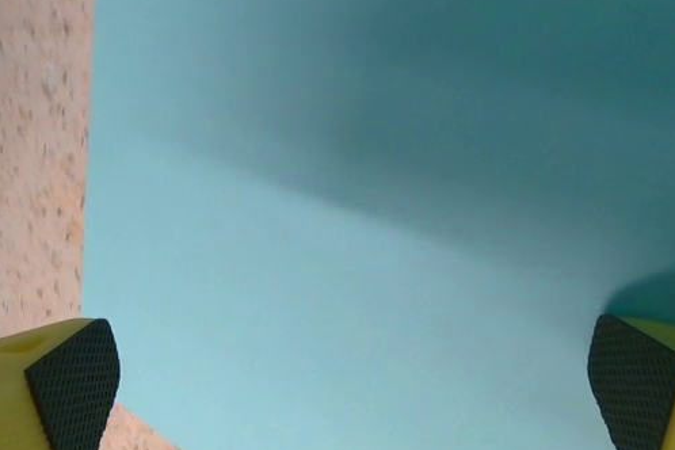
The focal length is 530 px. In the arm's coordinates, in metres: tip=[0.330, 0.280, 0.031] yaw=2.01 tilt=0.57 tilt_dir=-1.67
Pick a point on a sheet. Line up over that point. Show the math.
Sheet: at (385, 157)
Going straight down, the gripper lands at: (404, 294)
Gap right in the picture ≈ -0.004 m
Gap up in the picture ≈ 0.029 m
Picture right, in the arm's axes = (cos(yaw), sin(yaw)) = (cos(2.01), sin(2.01)) = (-0.425, 0.905)
Picture up, in the arm's axes = (-sin(yaw), cos(yaw)) = (-0.905, -0.425)
Move = gap right × picture right + gap up × picture up = -0.004 × (-0.425, 0.905) + 0.029 × (-0.905, -0.425) = (-0.025, -0.016) m
New position = tip + move = (0.330, 0.280) + (-0.025, -0.016) = (0.305, 0.264) m
Distance to move = √((-0.025)² + (-0.016)²) = 0.030 m
Lined up to begin with (within 0.02 m)? 0.030 ≥ 0.02, so no
